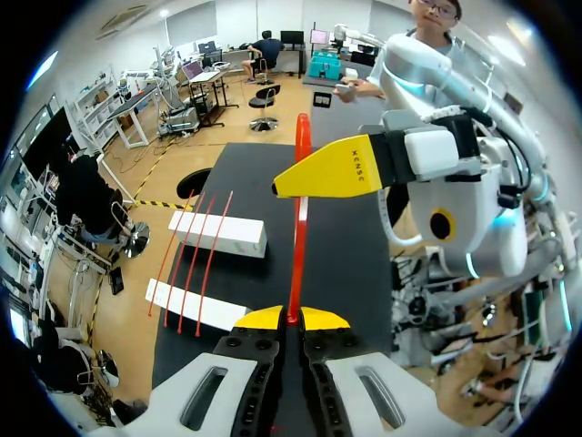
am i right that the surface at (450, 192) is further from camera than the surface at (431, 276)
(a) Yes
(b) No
(b)
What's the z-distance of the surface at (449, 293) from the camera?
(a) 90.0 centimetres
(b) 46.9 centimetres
(a)
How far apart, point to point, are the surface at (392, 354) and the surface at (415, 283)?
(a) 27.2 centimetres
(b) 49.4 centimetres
(b)
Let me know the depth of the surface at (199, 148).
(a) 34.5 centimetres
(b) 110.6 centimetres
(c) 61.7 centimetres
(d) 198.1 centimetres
(d)
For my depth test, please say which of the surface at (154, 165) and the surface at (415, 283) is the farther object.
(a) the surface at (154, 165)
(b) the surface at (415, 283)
(a)
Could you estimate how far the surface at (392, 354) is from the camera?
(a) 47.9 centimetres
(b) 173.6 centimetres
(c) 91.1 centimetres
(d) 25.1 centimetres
(c)
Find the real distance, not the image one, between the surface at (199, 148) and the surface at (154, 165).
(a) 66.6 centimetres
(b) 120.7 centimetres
(a)
